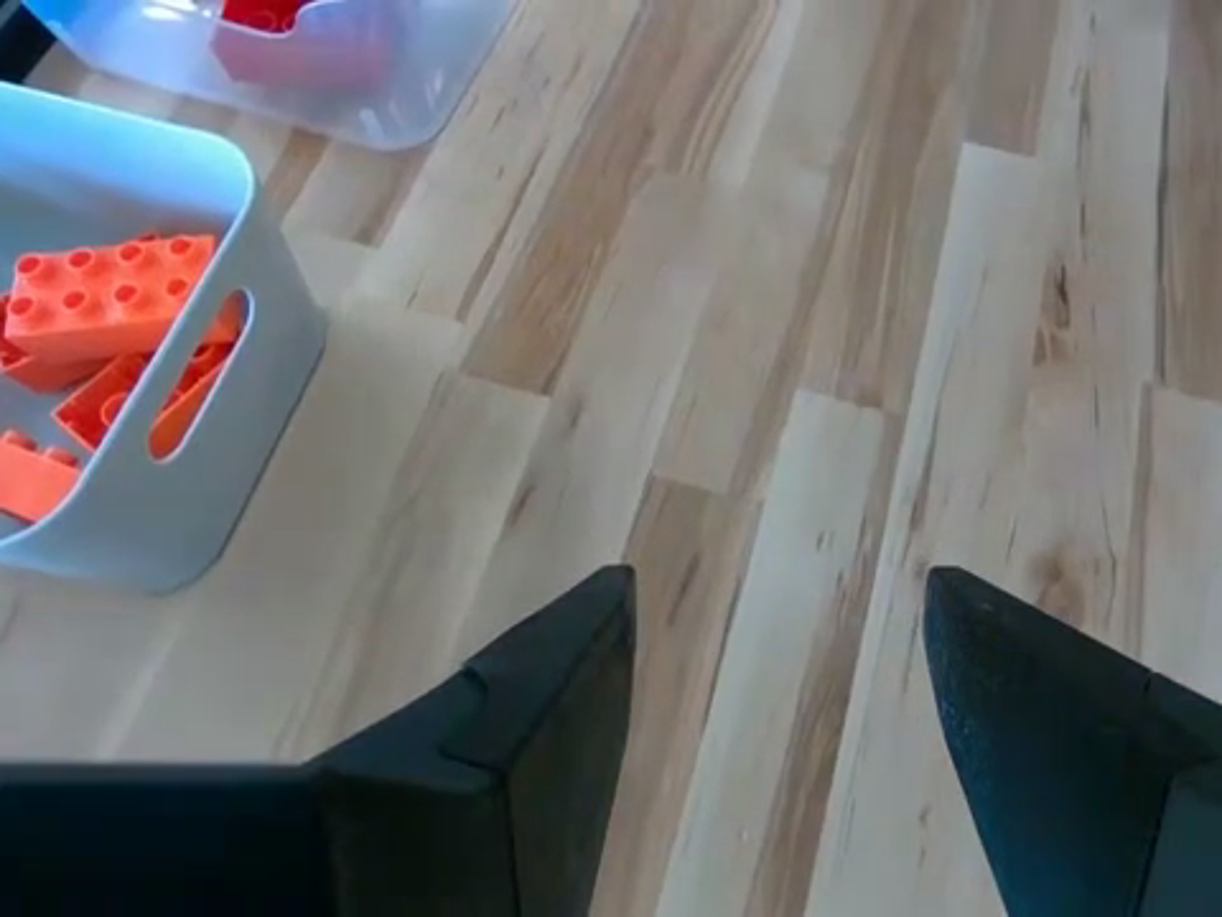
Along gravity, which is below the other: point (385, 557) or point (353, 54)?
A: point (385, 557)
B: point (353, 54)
A
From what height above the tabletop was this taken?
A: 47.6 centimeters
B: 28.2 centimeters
B
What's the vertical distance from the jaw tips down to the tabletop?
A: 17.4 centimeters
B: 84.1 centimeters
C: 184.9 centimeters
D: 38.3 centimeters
A
